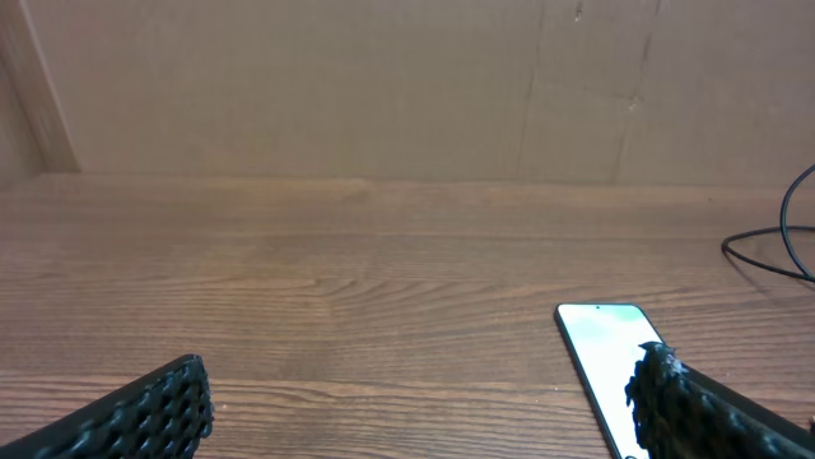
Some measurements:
the phone at (604,329) fingertip range: 29.5 cm
